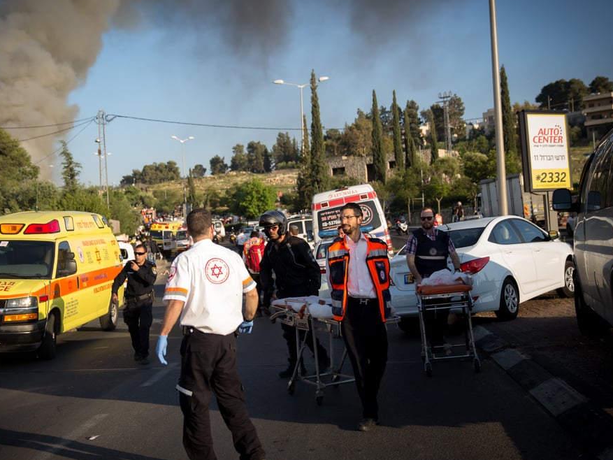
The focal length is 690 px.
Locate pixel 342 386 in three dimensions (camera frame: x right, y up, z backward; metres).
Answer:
(0.43, -1.84, -8.11)

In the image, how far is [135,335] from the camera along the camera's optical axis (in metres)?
10.2

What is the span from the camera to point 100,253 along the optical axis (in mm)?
13992

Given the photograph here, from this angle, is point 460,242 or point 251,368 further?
point 460,242

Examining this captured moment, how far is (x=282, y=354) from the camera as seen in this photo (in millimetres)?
10412

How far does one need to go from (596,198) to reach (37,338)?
7.88 meters

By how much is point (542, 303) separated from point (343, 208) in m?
7.80

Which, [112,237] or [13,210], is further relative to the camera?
[13,210]

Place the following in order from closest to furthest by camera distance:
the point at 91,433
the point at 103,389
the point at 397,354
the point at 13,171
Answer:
the point at 91,433 → the point at 103,389 → the point at 397,354 → the point at 13,171

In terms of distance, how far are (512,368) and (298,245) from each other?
2.84 m

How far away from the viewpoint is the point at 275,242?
8592mm

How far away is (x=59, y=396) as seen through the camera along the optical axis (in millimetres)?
7966

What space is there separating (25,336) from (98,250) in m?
4.14

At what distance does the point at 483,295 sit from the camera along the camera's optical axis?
1053 centimetres

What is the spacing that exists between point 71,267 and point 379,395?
6.27m

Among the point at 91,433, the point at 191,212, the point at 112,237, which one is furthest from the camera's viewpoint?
the point at 112,237

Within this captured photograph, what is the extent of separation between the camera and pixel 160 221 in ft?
185

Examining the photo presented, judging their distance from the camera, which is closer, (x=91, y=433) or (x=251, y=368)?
(x=91, y=433)

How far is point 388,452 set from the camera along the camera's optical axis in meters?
5.37

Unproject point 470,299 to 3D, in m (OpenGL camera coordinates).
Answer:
(1.93, -0.83, -8.25)

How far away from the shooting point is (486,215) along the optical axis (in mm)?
37643

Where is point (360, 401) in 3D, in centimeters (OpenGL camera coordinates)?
(56, -179, -721)

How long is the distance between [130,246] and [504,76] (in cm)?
5377
